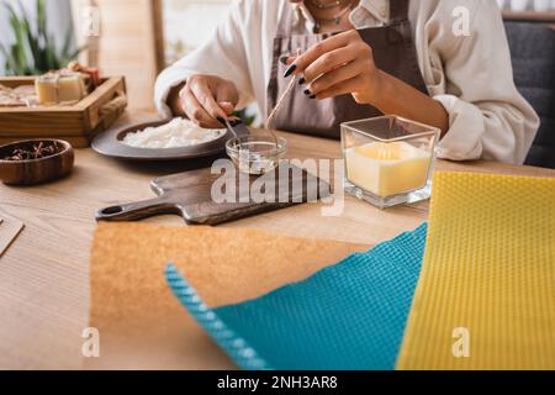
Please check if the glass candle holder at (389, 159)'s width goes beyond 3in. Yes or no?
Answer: yes
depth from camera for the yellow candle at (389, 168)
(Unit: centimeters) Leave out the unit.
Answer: 98.2
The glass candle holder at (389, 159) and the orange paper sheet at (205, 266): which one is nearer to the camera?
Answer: orange paper sheet
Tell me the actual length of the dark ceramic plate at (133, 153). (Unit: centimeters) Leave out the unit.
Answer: 19.5
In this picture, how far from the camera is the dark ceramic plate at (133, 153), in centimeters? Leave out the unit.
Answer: 114.2
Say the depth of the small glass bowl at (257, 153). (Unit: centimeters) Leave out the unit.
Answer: 107.2
